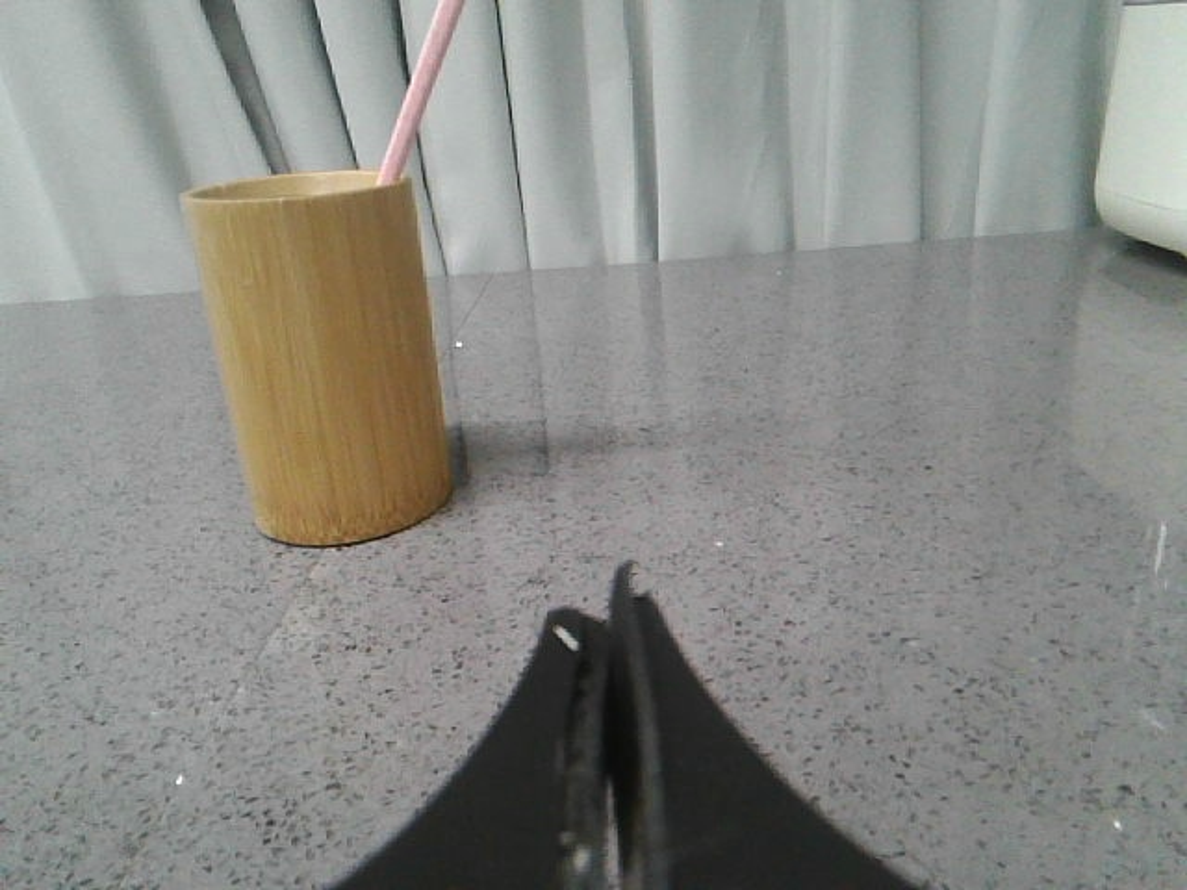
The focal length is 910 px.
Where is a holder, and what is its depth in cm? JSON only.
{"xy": [329, 355], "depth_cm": 32.2}
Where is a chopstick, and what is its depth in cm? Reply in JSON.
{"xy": [423, 88], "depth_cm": 32.2}
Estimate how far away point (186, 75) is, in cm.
70.9
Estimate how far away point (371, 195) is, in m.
0.32
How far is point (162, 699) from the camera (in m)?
0.27
